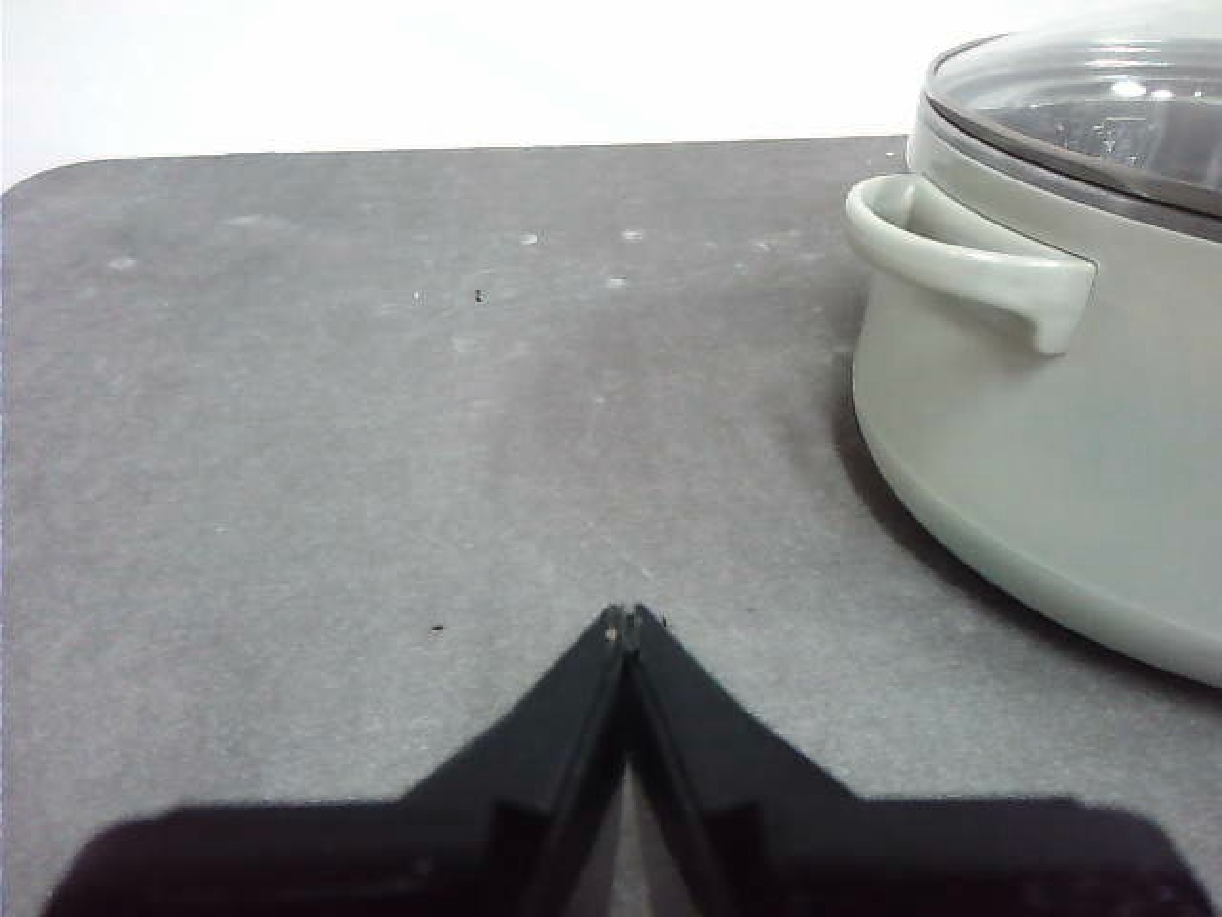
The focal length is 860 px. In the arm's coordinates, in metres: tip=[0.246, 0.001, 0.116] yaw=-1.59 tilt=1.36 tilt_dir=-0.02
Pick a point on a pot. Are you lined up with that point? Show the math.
Pot: pixel (1070, 440)
Going straight down, the gripper lands: below the picture
Error right in the picture ≈ 0.115 m
Error up in the picture ≈ 0.104 m
Picture right, in the arm's axes = (cos(yaw), sin(yaw)) = (cos(-1.59), sin(-1.59)) = (-0.019, -1.000)
Picture up, in the arm's axes = (-sin(yaw), cos(yaw)) = (1.000, -0.019)
Move = error right · picture right + error up · picture up = 0.115 · (-0.019, -1.000) + 0.104 · (1.000, -0.019) = (0.102, -0.117) m
Goal = tip + move = (0.246, 0.001) + (0.102, -0.117) = (0.348, -0.116) m
Distance to move = √(0.102² + (-0.117)²) = 0.155 m
Lined up (within 0.02 m)? 0.155 ≥ 0.02, so no
